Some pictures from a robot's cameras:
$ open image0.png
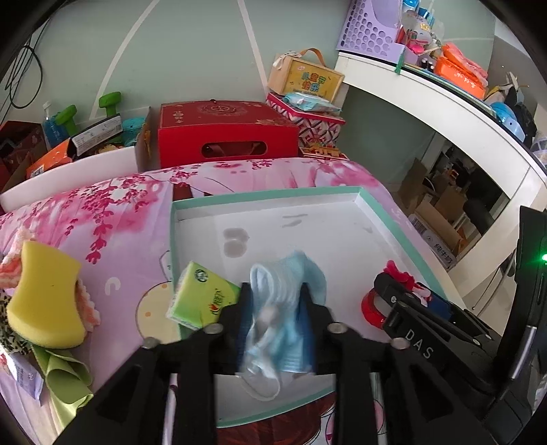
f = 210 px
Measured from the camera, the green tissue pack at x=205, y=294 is 15 centimeters away.
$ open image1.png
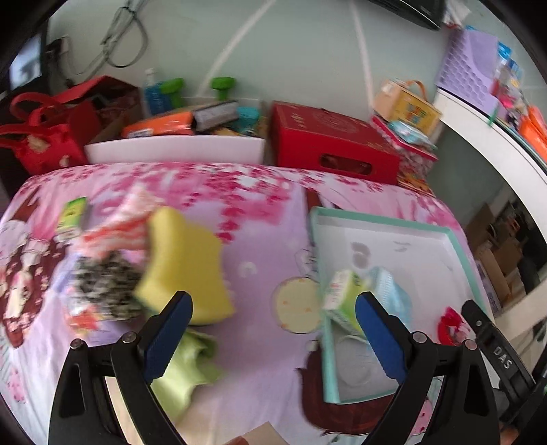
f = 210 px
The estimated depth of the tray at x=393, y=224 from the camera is 29 centimeters.
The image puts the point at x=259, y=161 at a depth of 39 centimeters.
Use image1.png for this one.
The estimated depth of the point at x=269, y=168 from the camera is 37 centimeters.
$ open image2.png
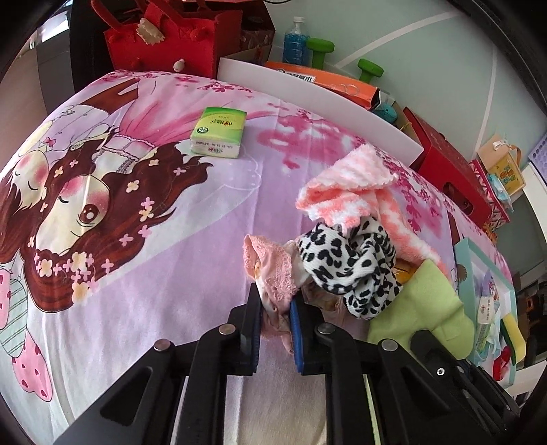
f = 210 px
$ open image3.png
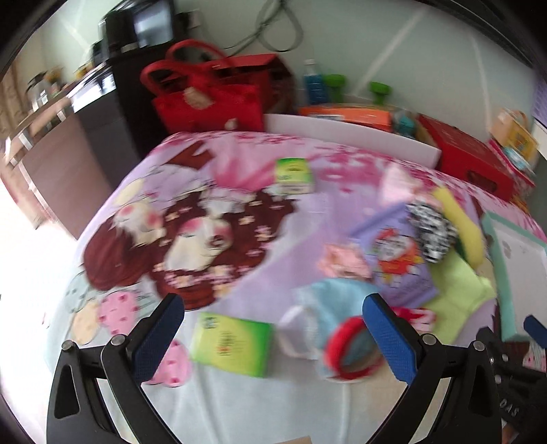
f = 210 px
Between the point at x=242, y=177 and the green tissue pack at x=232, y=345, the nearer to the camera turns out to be the green tissue pack at x=232, y=345.
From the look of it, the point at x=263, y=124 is 43 centimeters from the camera.
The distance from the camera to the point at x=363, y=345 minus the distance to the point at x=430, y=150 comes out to -19 centimeters.
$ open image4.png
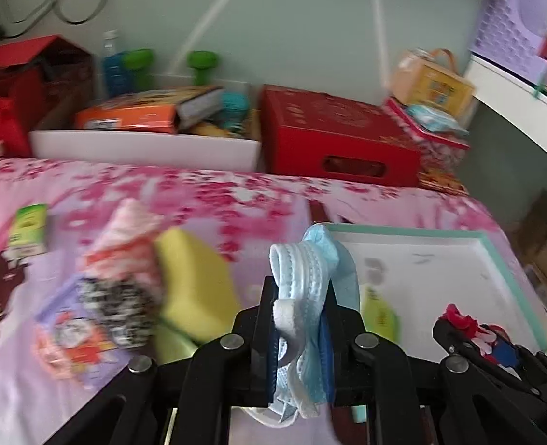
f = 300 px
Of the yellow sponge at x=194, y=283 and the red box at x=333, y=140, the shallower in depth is the yellow sponge.
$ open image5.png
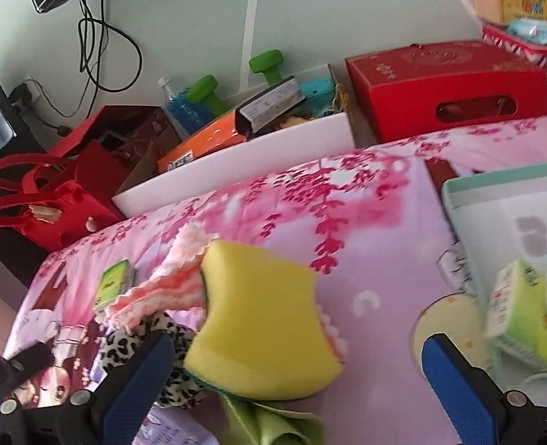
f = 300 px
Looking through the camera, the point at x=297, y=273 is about 19 centimeters away.
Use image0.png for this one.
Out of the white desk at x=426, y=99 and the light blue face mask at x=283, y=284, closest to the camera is the light blue face mask.
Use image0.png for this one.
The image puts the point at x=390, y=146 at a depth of 106 centimeters.
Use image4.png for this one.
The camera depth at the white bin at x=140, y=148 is 42 centimeters.
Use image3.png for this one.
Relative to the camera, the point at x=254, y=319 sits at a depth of 18 centimeters.
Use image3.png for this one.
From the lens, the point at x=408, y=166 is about 34 centimeters away.
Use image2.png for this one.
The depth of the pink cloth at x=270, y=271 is 11 centimeters.
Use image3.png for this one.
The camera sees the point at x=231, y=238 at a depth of 25 centimeters.
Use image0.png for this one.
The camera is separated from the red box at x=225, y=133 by 40 centimeters.
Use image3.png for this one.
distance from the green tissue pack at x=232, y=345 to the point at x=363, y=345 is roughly 11 centimeters
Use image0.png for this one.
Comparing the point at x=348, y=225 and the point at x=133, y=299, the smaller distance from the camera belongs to the point at x=133, y=299.
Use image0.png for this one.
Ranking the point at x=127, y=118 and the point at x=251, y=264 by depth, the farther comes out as the point at x=127, y=118.
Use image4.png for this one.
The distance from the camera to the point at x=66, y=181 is 35 centimeters.
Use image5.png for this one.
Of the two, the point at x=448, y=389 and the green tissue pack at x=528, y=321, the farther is the green tissue pack at x=528, y=321.
